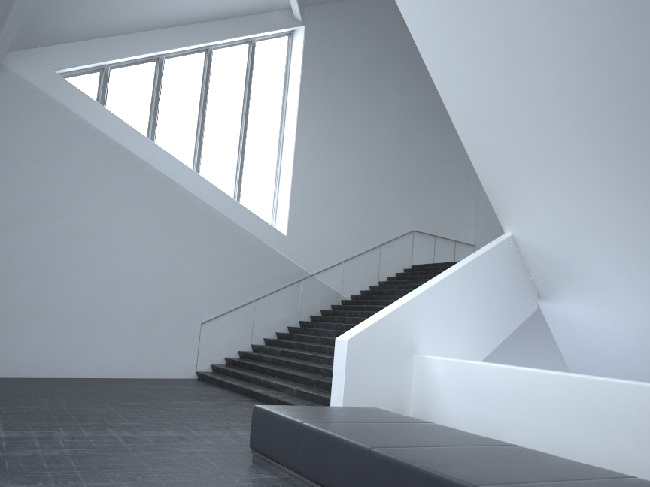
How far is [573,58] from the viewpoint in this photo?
895 centimetres

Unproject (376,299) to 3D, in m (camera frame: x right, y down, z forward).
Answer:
(1.39, 1.50, 17.93)

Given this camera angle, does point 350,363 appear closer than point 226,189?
Yes

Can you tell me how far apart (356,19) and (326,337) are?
979 centimetres

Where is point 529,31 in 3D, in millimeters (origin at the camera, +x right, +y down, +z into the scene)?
(2855, -2960, 9235)

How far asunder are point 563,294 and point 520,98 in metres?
5.71

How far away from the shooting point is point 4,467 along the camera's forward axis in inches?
231

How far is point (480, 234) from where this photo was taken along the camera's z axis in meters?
23.2

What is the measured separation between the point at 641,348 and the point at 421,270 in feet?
24.3

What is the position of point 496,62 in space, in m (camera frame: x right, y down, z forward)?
(2.68, -2.82, 10.31)

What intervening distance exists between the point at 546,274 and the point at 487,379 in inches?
229

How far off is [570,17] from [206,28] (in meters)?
9.96

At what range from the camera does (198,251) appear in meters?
15.7

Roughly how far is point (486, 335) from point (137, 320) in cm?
741

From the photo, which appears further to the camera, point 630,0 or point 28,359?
point 28,359

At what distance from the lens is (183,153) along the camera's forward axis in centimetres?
1623

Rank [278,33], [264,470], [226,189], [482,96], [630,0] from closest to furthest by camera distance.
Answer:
[264,470]
[630,0]
[482,96]
[226,189]
[278,33]

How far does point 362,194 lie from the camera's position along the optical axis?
19.6 meters

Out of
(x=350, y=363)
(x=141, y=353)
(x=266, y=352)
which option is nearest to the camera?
(x=350, y=363)

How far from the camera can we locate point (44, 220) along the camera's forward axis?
1332cm

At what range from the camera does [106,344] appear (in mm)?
14108

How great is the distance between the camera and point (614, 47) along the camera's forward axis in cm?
827

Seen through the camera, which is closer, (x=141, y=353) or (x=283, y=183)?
(x=141, y=353)
